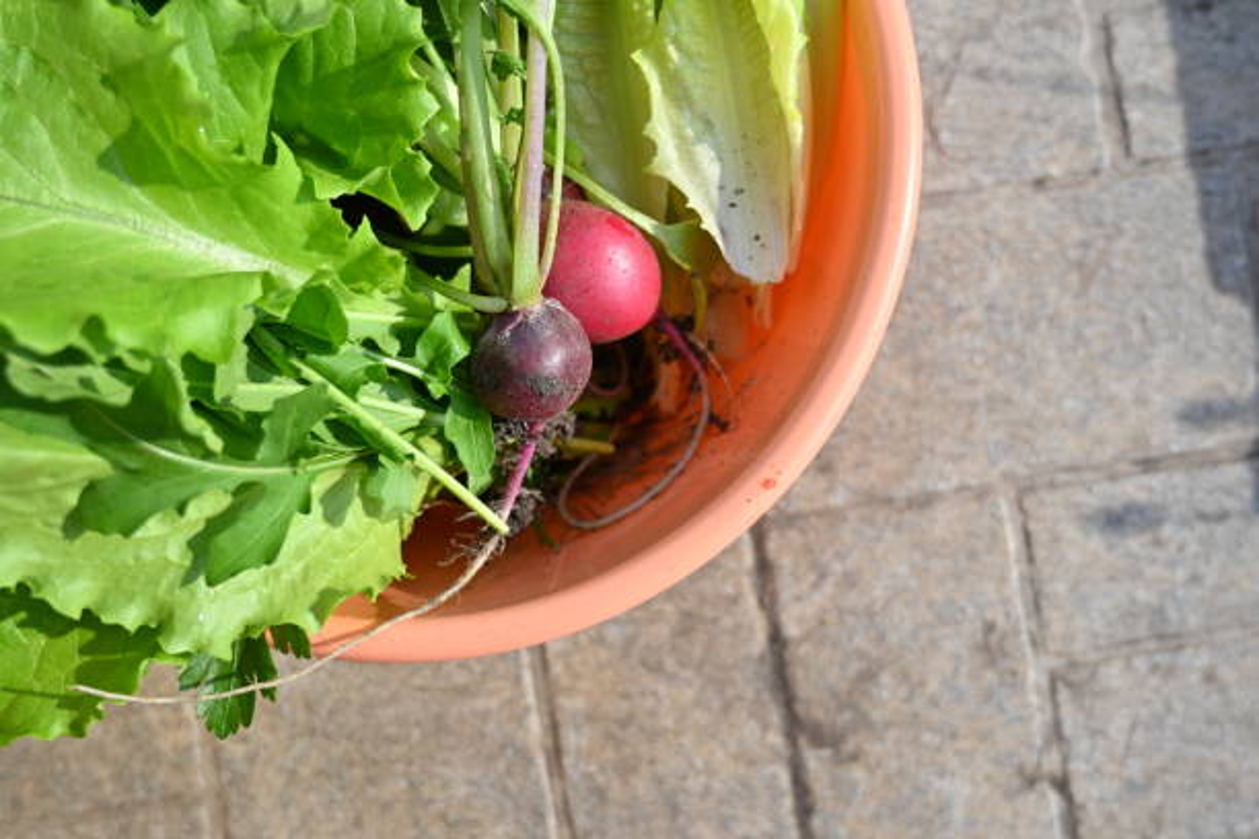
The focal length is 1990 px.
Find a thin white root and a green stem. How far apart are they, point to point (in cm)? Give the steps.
Thin white root: at (317, 663), depth ~ 48.4 cm
Green stem: at (398, 443), depth ~ 48.0 cm
Gap across the image ~ 5.7 cm
Depth gap = 48.4 - 48.0 = 0.4 cm
Distance = sqrt(gap across the image**2 + depth gap**2) = sqrt(5.7**2 + 0.4**2) = 5.7 cm
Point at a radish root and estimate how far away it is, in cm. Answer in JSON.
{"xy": [673, 467], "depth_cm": 54.9}
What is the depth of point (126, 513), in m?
0.447
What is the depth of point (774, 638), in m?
0.702
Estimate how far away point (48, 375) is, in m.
0.434
